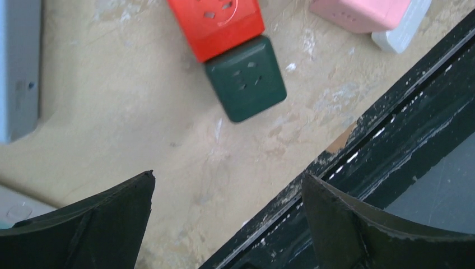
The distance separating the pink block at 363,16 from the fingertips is 0.172 m.
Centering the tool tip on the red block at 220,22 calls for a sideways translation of 0.007 m left.
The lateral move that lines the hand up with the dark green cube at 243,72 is 0.010 m right.
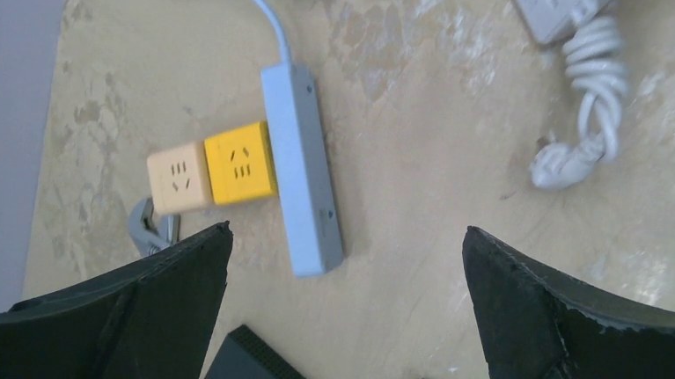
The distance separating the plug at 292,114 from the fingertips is 0.169 m.
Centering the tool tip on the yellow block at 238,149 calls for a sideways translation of 0.095 m left.
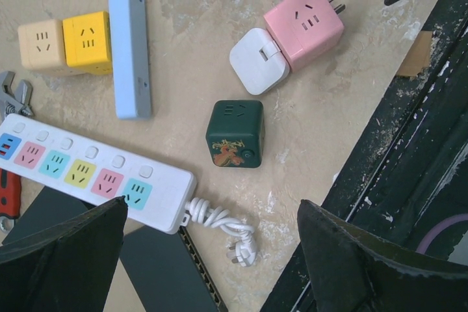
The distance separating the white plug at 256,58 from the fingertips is 0.222 m.
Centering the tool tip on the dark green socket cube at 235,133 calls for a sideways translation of 0.017 m right.
